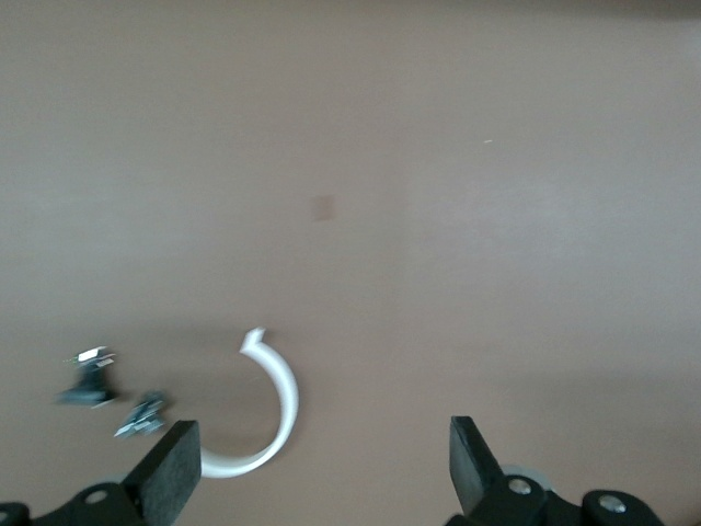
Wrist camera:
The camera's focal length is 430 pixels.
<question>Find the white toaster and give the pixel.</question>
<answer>No white toaster in view, so I can't say.</answer>
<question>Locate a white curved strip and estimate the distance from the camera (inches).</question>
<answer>(x=289, y=402), 19.9 inches</answer>
